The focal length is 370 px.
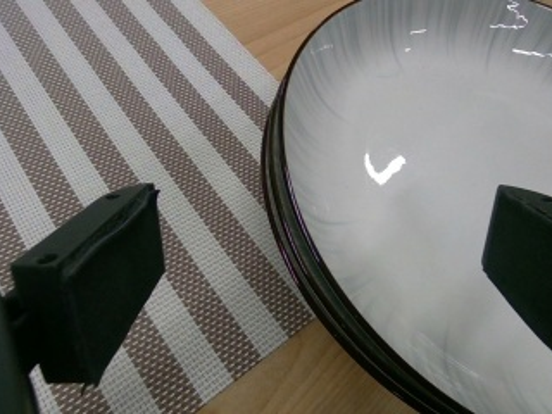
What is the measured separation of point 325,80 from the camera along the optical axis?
0.496 feet

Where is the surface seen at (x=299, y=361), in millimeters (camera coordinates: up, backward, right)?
(-52, -126, 8)

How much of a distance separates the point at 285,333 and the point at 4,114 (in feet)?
0.487

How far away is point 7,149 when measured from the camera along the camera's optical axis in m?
0.156

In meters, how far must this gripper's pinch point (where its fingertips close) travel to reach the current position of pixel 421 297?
0.042

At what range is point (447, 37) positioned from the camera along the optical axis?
17.3 centimetres

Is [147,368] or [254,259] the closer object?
[147,368]

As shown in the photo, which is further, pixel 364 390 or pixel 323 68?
pixel 323 68

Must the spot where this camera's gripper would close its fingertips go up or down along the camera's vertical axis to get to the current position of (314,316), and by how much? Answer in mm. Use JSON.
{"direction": "down", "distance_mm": 33}

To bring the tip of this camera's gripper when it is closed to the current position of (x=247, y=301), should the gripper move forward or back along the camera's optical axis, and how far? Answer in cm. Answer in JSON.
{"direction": "forward", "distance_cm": 2.3}

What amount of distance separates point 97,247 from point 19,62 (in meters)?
0.159

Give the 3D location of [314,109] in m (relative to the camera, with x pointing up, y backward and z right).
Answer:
(0.039, -0.147, 0.016)

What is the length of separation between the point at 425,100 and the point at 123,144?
13.6cm

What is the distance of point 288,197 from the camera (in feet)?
0.347

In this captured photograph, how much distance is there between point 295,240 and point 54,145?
4.62 inches

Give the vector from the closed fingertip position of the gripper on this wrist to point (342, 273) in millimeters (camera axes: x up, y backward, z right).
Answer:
(-14, -4, 3)

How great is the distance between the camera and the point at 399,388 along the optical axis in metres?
0.090

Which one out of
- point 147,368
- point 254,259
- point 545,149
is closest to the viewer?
point 147,368

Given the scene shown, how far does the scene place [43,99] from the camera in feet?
0.556

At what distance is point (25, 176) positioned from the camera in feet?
0.495

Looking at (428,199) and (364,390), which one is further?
(428,199)

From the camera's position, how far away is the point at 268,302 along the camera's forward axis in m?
0.135

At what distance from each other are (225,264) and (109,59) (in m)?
0.120

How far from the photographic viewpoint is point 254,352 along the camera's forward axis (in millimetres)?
127

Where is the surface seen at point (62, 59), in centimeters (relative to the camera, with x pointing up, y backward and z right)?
(7.0, -18.2, -10.1)

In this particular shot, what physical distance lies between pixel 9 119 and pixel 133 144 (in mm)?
52

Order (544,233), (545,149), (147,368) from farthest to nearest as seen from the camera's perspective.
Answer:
(545,149)
(147,368)
(544,233)
